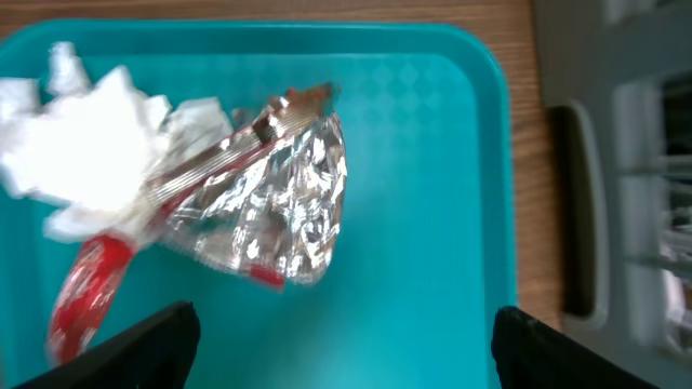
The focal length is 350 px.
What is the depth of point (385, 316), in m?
0.242
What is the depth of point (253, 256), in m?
0.164
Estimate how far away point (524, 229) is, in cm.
26.2
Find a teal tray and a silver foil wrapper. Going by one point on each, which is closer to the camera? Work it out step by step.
Teal tray: pixel (385, 327), depth: about 24.2 cm
Silver foil wrapper: pixel (255, 220), depth: about 16.9 cm
Depths: 16.9 < 24.2
Answer: silver foil wrapper
